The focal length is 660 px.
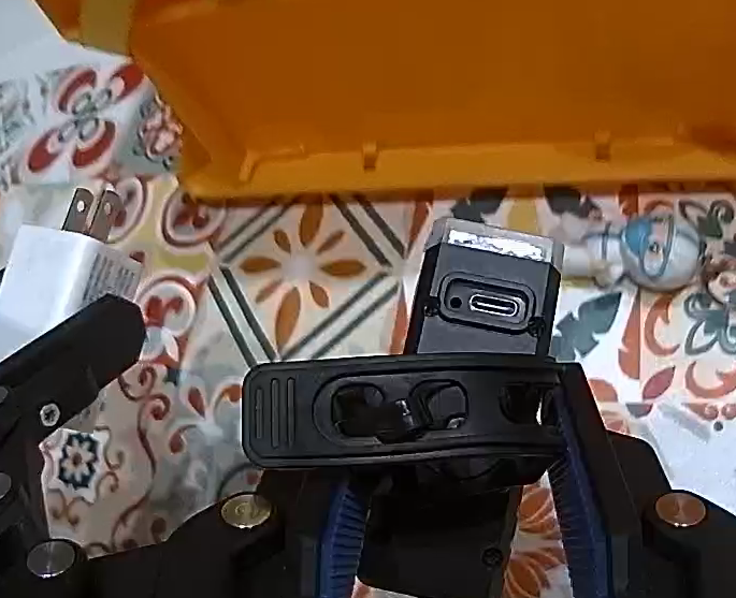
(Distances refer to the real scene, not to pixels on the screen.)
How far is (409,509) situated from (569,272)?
145mm

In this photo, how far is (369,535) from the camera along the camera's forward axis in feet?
0.365

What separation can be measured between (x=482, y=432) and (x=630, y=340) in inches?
6.01

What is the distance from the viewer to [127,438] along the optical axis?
0.269 m

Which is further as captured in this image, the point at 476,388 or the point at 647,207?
the point at 647,207

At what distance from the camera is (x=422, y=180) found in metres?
0.258

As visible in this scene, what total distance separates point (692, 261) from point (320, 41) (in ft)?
0.475

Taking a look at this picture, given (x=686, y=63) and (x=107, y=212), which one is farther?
(x=107, y=212)

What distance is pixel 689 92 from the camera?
202 millimetres

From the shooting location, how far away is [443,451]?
88mm

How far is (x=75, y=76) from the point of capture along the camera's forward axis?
1.340 feet

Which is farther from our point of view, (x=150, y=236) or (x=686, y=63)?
(x=150, y=236)

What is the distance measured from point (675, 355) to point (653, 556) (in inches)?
6.29

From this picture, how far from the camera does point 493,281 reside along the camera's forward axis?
0.391 feet

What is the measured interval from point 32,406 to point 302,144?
0.183 meters

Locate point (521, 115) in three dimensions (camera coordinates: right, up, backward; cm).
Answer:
(5.6, 6.7, -23.2)

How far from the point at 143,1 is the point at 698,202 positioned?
0.708ft

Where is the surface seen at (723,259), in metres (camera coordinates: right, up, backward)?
(0.131, 0.012, -0.220)

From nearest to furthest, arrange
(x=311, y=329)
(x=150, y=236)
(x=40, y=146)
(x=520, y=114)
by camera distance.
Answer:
(x=520, y=114)
(x=311, y=329)
(x=150, y=236)
(x=40, y=146)

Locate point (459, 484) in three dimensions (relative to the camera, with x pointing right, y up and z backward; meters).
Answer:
(0.014, -0.030, -0.102)

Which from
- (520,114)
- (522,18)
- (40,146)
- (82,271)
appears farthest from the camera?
(40,146)

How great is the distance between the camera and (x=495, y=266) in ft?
0.397

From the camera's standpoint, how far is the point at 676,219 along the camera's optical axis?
207 millimetres
